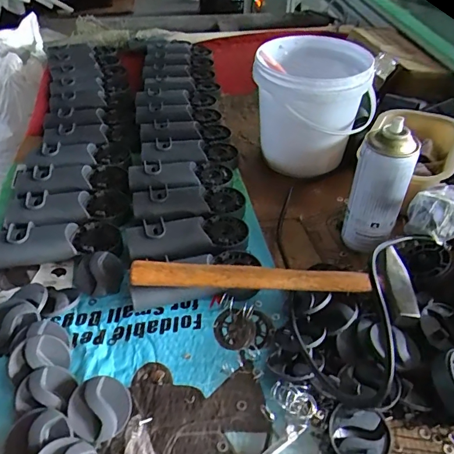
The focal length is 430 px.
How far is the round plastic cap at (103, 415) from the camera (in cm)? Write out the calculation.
Opposite edges: (98, 375), (98, 445)
Real size ≈ 6.6 cm
Size in pixels = 445 − 375 = 70 px
Distance = focal length × real size ÷ size in pixels = 430 × 6.6 ÷ 70 = 40.5 cm
